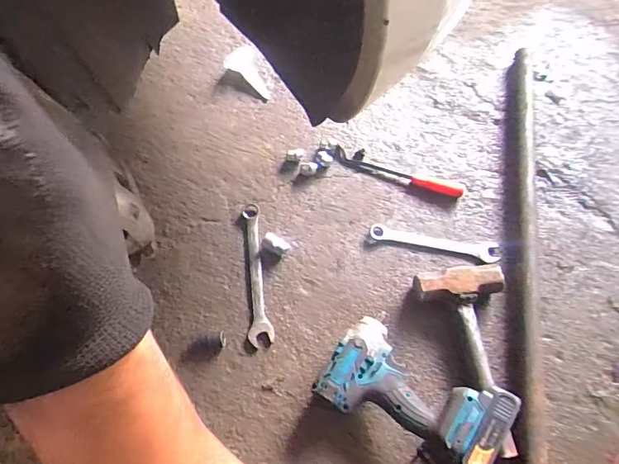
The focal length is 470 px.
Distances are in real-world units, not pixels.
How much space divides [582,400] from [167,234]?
2.174 feet

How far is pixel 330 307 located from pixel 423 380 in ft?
0.555

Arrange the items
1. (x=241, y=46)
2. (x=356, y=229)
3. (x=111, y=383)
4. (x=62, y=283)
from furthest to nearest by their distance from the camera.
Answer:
(x=241, y=46) > (x=356, y=229) > (x=111, y=383) > (x=62, y=283)

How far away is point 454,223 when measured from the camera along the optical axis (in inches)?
30.39

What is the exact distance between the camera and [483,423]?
0.570 metres

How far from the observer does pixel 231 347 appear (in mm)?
694

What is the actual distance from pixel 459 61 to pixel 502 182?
268 mm

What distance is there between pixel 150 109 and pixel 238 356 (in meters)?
0.462

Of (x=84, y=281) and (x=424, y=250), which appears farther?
(x=424, y=250)

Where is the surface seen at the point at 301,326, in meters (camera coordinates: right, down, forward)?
(-0.012, 0.141, 0.709)

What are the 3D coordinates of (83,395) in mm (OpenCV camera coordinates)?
(-84, 61, 176)

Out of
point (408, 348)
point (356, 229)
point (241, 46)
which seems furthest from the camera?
point (241, 46)

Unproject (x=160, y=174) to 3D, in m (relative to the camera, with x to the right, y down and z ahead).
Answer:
(-0.253, -0.098, 0.809)

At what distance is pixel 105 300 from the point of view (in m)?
0.158

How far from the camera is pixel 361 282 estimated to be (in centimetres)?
73.1

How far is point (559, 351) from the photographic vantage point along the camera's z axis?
0.684 m

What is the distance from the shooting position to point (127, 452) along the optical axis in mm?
194

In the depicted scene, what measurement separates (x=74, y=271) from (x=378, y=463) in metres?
0.600

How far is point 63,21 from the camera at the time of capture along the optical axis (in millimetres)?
541

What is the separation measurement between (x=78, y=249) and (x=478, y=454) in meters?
0.545

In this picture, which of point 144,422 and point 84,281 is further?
point 144,422

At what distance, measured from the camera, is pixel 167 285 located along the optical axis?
731 mm

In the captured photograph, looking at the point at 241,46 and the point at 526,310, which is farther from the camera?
the point at 241,46
